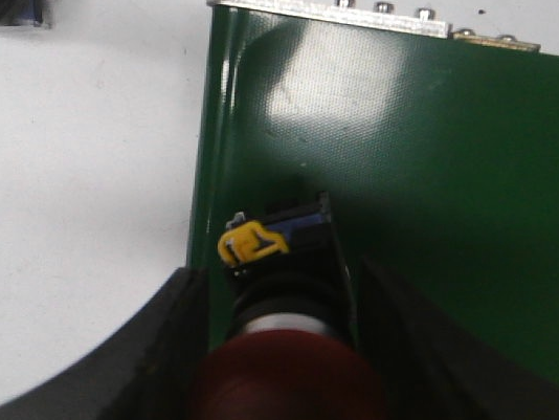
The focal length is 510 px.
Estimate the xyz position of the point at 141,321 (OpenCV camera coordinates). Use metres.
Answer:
(-0.026, 0.021, 0.097)

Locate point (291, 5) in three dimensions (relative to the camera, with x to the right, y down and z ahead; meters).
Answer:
(0.004, -0.067, 0.165)

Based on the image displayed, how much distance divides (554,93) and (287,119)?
94mm

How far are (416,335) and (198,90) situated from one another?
0.577 ft

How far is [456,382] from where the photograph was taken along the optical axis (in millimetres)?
76

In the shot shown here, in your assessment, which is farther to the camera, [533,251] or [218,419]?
[533,251]

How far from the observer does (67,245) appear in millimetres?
252

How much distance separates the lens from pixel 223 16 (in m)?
0.168

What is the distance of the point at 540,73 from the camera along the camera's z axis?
6.94 inches

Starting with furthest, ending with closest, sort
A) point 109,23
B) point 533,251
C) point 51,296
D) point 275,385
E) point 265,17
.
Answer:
point 51,296, point 109,23, point 533,251, point 265,17, point 275,385

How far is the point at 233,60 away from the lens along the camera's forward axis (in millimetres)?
169

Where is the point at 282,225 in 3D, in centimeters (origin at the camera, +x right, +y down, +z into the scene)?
(0.1, 0.4, 13.5)

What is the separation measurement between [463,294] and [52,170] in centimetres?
18.9

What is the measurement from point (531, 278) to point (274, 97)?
0.384 ft

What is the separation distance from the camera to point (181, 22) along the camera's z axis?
23.0 centimetres

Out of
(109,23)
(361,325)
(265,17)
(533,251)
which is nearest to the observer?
(361,325)

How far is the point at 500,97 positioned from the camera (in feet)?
0.583

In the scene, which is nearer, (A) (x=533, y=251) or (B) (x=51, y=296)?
(A) (x=533, y=251)

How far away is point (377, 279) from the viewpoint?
0.396 ft

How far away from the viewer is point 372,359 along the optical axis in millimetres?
121

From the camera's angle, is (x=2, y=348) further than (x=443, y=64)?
Yes

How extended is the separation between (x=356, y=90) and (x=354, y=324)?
3.08 inches
